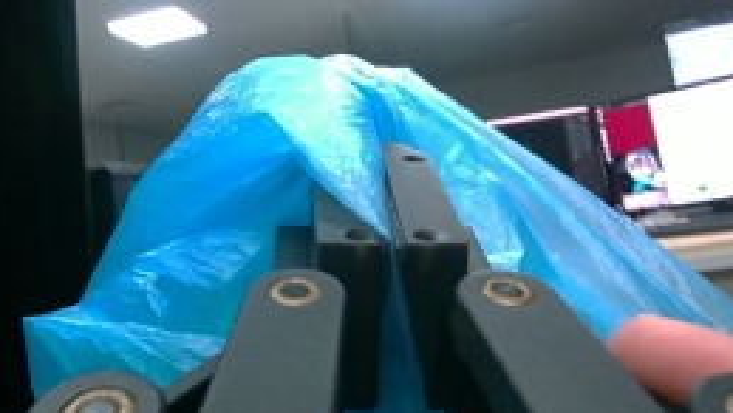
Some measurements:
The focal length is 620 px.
(1) Using depth, how far is the surface at <700, 94> from the surface at <9, 287>?
a. 9.3 ft
b. 13.8 ft
c. 6.3 ft
Solution: c
(2) Looking at this photo, what's the depth of the surface at <643, 199>?
a. 6.4 ft
b. 3.4 ft
c. 1.9 ft
d. 1.0 ft
Solution: a
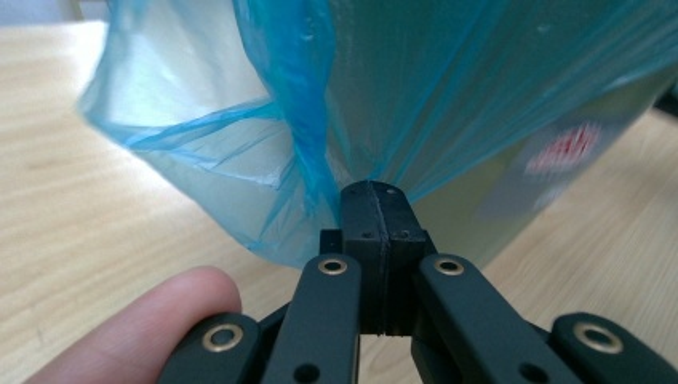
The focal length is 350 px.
(3) Using depth, how far is the surface at <371, 232> from the surface at <573, 236>?
a. 1.5 ft
b. 0.8 ft
Solution: b
(4) Looking at this photo, what's the depth of the surface at <573, 236>?
a. 1.7 ft
b. 0.8 ft
c. 0.4 ft
d. 0.2 ft
Solution: b
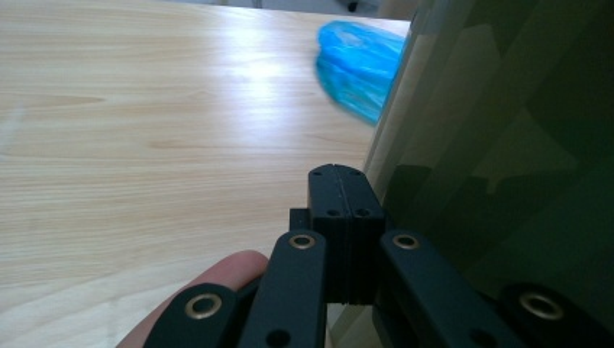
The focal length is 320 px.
(5) Using depth, how far is the surface at <265, 118> from the surface at <500, 113>?
a. 1.5 ft
b. 0.7 ft
Solution: b
(6) Looking at this photo, what's the depth of the surface at <358, 250>?
Solution: 0.3 ft
